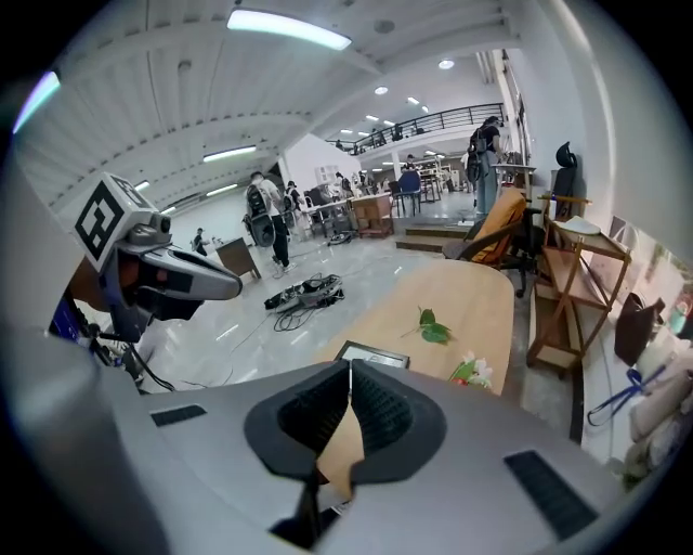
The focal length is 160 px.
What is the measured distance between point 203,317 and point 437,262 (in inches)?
118.19

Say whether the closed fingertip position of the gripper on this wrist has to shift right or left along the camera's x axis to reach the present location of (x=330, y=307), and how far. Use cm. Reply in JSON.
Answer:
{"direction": "left", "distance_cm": 17.4}

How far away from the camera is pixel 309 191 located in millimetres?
4263

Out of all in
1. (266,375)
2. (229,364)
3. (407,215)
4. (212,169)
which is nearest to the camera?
(266,375)

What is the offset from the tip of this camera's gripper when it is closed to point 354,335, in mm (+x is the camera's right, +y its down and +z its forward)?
(22, 139, 438)

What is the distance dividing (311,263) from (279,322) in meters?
1.318

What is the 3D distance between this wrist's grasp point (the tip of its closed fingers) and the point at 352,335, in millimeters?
464

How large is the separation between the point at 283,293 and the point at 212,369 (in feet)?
3.275

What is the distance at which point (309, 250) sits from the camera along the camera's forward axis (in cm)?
335.0

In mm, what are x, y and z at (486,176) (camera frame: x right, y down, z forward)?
(1961, -1481, 1729)

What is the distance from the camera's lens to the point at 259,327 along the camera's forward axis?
1.482 meters

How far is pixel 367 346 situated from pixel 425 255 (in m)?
1.771

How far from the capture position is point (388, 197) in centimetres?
265.1

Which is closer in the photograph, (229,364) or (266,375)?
(266,375)

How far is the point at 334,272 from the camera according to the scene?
2.145m

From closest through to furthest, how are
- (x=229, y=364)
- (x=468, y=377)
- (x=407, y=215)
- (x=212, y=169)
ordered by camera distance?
(x=468, y=377), (x=229, y=364), (x=407, y=215), (x=212, y=169)

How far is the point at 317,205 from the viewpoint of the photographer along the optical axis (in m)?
4.216

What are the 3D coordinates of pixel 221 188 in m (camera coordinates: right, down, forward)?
(-3.995, -2.823, 3.949)

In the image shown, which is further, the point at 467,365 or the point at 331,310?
the point at 331,310

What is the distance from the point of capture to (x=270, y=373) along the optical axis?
1003 mm

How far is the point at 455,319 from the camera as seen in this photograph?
19.24 inches

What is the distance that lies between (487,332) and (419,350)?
0.745 ft

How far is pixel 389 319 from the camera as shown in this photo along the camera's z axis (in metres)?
0.571

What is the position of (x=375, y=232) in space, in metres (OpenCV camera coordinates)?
(0.463, -0.866, 2.979)

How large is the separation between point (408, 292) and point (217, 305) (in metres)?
2.837

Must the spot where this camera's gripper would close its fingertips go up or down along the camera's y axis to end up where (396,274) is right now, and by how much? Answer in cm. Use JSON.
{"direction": "up", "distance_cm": 9.9}

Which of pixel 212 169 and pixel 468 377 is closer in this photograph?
pixel 468 377
